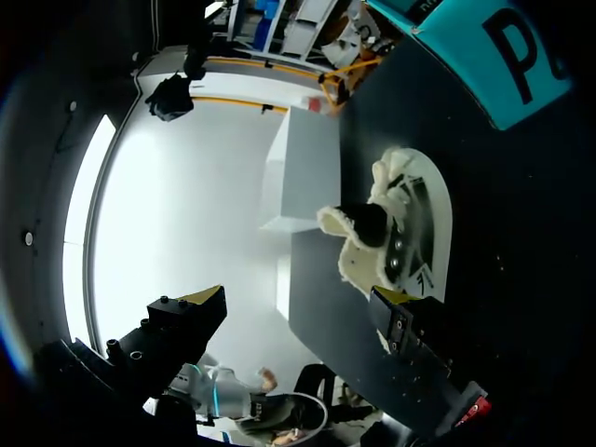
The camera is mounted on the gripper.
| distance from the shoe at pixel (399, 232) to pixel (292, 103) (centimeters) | 241 |
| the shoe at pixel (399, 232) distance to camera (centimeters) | 17 |
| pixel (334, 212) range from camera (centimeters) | 18 |
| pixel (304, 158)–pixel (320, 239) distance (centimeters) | 22 |
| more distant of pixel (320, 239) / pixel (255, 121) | pixel (255, 121) |
